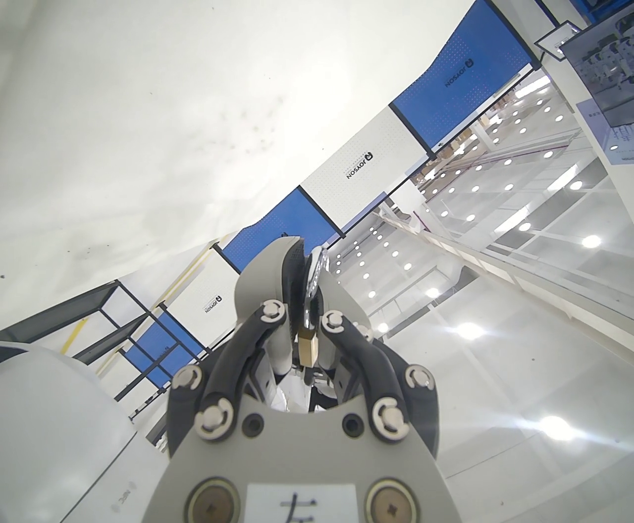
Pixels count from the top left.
**Question:** I'm checking: the spot at (467, 124) further than 3.4 feet from the camera?
**Answer:** yes

**Question:** distance from camera to the spot at (385, 151)?
**Answer:** The spot at (385, 151) sits about 9.3 feet away.

**Question:** Is the spot at (88, 296) set back farther from the camera than the spot at (415, 21)?
**Answer:** yes

